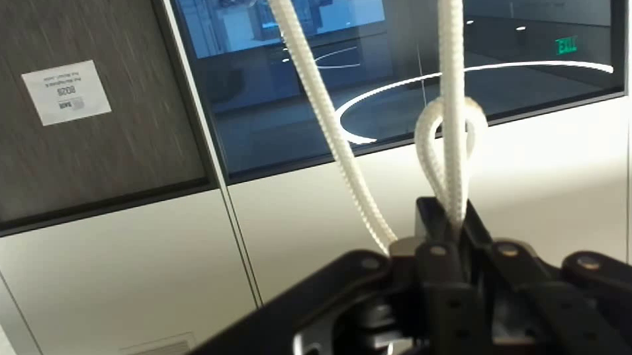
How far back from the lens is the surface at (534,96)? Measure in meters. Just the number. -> 2.416
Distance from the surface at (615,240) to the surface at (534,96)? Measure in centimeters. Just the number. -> 93.2
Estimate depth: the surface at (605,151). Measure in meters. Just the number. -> 2.355
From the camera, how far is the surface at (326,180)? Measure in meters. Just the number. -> 2.225
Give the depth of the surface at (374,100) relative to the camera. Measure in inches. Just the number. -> 98.2
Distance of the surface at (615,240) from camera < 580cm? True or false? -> True.
